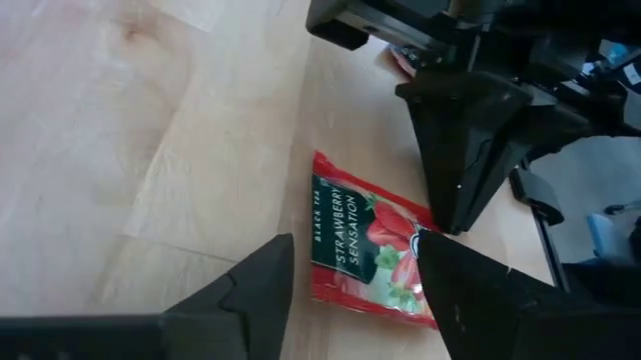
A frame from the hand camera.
From the viewpoint of this photo, the red strawberry tea sachet @ (x=362, y=235) is 12cm away.
